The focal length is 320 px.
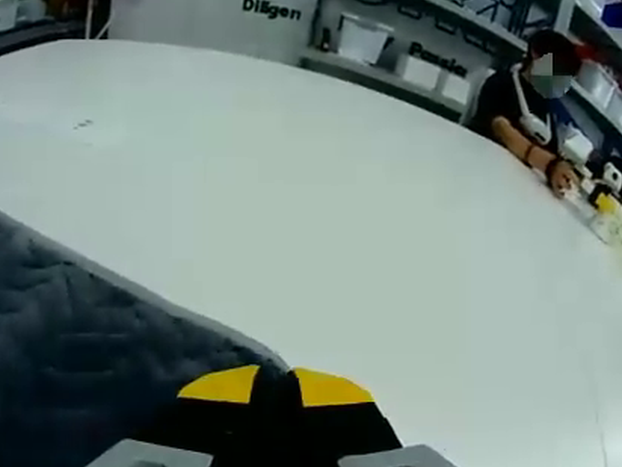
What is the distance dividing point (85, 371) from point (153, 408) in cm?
2.9

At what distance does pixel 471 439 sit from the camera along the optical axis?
0.113 m

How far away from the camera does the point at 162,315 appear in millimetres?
118

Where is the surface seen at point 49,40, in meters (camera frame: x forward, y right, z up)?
(1.407, -1.866, 1.433)

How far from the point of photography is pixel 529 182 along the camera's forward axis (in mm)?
524

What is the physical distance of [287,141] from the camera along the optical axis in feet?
0.997

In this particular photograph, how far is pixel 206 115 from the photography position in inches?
12.17

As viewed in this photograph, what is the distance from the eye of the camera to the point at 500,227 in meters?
0.298

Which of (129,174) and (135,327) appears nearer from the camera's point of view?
(135,327)

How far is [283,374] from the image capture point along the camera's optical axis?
114mm

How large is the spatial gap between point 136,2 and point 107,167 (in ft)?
8.796

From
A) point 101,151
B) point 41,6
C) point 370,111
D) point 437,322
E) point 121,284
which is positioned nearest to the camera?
point 121,284

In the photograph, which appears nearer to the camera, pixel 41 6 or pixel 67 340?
pixel 67 340

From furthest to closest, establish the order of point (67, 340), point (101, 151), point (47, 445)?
1. point (101, 151)
2. point (67, 340)
3. point (47, 445)

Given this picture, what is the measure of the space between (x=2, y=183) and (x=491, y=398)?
1.105 ft

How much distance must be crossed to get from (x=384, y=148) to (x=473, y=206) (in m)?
0.125

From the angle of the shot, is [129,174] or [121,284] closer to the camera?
[121,284]

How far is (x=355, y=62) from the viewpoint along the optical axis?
5.321 ft

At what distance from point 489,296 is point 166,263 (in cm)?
20.9

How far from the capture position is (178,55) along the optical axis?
0.574 m

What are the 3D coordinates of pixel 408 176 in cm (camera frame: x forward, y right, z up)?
(32.1, 10.3, 5.9)

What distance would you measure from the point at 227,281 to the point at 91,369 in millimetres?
78

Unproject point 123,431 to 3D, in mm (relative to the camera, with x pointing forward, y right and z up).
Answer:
(75, -57, -65)
